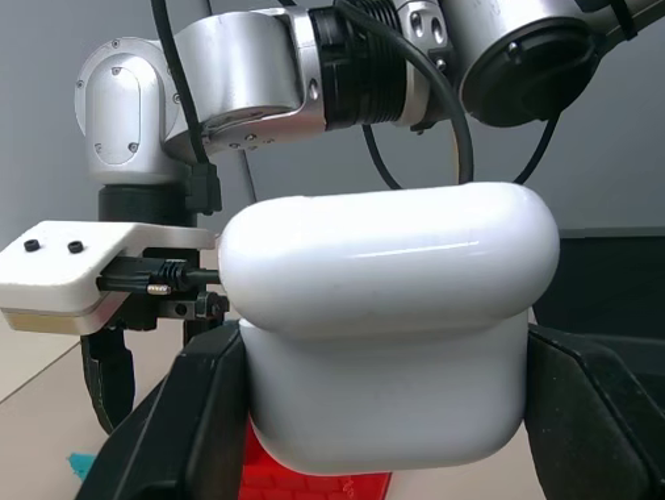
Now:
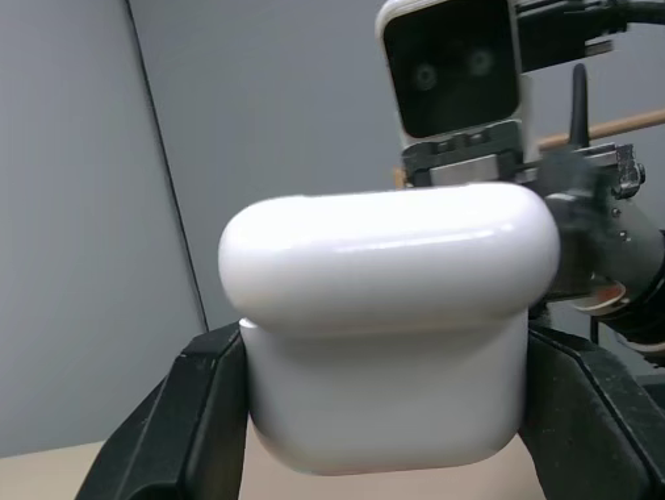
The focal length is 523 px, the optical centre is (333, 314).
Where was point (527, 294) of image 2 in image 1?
on the gripper
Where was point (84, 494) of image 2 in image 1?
on the gripper
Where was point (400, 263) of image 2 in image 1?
moved
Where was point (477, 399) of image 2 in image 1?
moved
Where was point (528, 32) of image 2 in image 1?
out of view
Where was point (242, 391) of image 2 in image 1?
on the gripper
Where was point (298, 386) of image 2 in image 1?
moved
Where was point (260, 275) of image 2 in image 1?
moved
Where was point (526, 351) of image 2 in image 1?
on the gripper
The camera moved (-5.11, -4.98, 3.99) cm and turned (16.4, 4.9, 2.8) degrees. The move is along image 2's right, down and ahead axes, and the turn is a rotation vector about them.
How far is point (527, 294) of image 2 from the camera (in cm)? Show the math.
In image 1: it moves with the camera, so can't triangulate
Depth by eye: about 7.3 cm
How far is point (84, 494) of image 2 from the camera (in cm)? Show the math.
In image 1: it moves with the camera, so can't triangulate
Depth by eye: about 6.0 cm
